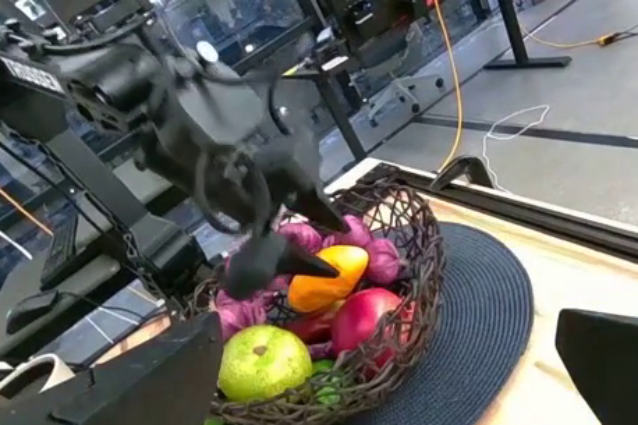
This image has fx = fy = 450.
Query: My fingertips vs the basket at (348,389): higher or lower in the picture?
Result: higher
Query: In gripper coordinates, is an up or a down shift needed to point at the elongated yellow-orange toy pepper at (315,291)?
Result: down
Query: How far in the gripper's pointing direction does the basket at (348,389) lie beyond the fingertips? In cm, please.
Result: 18.8 centimetres
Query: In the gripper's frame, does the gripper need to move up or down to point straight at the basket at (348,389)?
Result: down
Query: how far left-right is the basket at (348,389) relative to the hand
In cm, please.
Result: 1.1 centimetres to the left
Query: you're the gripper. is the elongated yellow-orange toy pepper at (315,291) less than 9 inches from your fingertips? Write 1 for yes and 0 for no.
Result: 0
